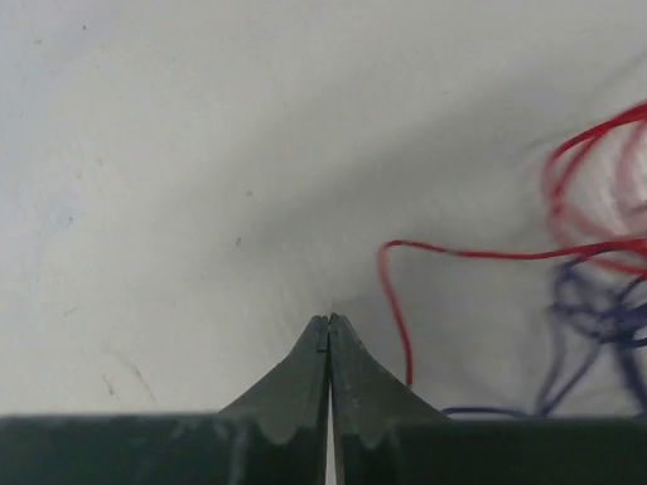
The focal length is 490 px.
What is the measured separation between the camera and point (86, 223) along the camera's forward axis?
0.638 feet

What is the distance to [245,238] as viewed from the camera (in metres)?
0.168

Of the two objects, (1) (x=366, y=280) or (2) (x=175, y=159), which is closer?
(1) (x=366, y=280)

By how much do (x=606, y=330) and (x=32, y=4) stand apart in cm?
23.3

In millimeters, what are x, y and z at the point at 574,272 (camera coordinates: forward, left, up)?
(131, -68, -8)

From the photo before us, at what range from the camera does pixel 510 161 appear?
13.6cm

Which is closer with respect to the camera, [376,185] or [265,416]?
[265,416]

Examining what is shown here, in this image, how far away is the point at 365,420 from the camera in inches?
2.88

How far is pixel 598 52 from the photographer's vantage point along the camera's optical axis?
127 millimetres

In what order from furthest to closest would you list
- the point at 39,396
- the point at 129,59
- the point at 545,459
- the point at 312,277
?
the point at 39,396 → the point at 129,59 → the point at 312,277 → the point at 545,459

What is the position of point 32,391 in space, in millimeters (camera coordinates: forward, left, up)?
(211, 127, -65)

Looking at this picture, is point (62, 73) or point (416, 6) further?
point (62, 73)

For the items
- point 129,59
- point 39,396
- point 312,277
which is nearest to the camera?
point 312,277

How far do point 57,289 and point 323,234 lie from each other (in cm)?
12.0

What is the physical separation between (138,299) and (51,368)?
2.29 inches

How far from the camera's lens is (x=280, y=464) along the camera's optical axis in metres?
0.043

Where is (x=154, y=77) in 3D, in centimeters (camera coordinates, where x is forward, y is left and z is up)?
(17.9, 6.0, 5.9)

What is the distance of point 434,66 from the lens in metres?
0.142

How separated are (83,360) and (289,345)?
94mm

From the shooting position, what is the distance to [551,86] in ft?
0.430

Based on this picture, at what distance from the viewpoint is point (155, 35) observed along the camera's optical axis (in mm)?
177

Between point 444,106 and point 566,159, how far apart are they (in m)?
0.036

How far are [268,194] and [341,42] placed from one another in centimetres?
5.2
